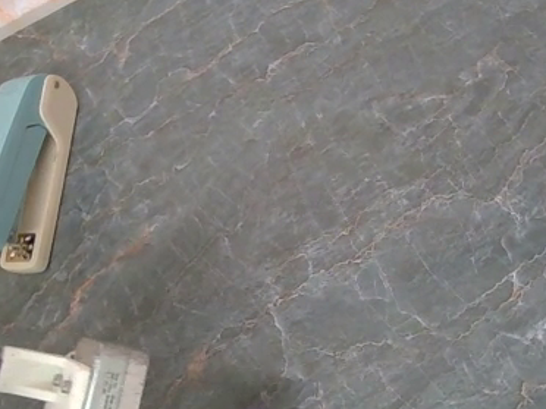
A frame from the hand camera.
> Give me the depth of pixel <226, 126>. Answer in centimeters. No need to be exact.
41 cm
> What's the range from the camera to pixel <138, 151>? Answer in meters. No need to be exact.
0.44 m
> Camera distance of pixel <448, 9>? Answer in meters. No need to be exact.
0.37 m
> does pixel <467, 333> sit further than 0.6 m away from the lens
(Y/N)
N
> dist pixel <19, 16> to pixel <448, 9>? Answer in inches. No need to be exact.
16 in
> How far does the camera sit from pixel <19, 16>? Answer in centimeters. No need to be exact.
56 cm
